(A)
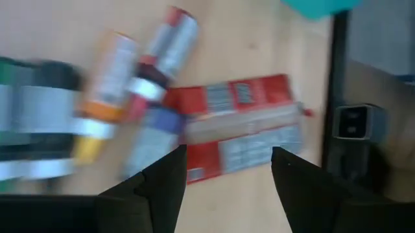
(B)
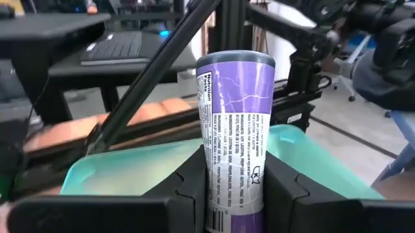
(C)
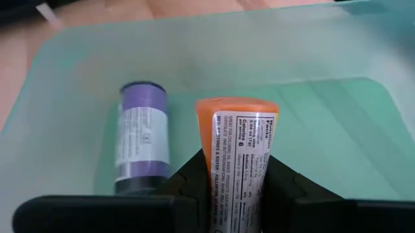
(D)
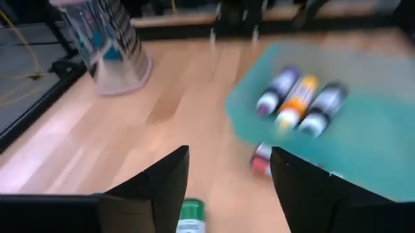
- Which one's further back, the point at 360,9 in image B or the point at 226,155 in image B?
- Looks like the point at 360,9 in image B.
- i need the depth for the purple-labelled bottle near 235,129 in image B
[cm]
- 7.4 centimeters from the camera.
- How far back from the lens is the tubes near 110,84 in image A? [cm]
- Approximately 18.4 centimeters.
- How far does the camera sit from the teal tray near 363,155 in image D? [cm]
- The depth is 26.9 centimeters.
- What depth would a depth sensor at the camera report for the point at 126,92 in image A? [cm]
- I'd estimate 19.4 centimeters.
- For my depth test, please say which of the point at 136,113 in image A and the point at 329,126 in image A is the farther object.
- The point at 329,126 in image A sits farther back.
